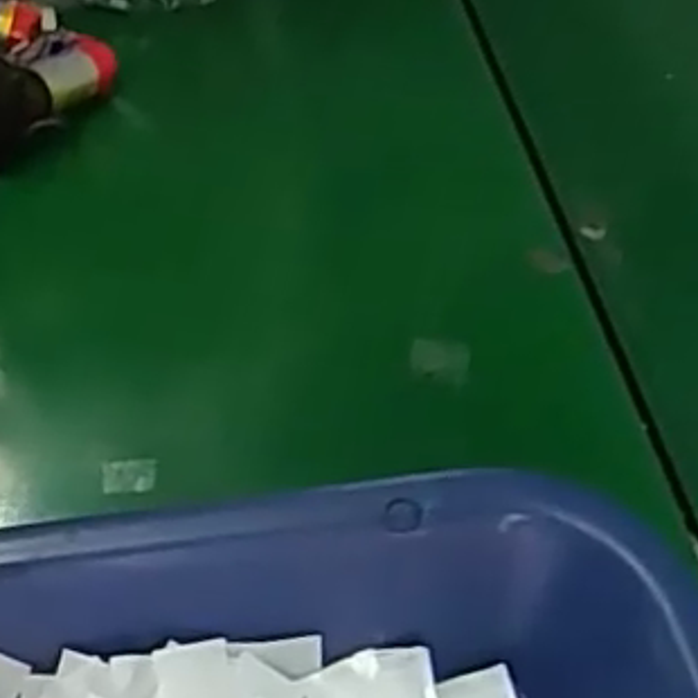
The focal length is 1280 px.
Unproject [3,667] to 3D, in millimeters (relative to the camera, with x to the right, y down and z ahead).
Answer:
(-67, 62, 242)

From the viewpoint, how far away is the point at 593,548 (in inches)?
10.09

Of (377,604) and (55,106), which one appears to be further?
(55,106)

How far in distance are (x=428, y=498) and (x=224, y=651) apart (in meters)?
0.051

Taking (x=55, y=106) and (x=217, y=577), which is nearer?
(x=217, y=577)

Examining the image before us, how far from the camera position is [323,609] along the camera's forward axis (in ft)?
0.833

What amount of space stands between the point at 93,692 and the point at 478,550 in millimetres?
81

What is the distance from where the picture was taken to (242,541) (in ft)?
0.811

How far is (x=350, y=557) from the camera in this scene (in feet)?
0.831

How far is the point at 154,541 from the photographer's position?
244 mm

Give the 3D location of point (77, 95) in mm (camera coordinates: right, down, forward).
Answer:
(-76, -71, 355)

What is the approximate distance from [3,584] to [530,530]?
10.4 cm

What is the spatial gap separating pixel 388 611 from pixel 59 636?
0.066 meters

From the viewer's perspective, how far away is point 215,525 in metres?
0.246

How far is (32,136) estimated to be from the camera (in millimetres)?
342

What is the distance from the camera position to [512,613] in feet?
0.852

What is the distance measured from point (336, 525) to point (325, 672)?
0.031m

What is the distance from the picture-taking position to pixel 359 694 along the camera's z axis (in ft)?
0.826

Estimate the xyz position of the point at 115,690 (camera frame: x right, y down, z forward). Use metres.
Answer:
(-0.045, 0.065, 0.239)
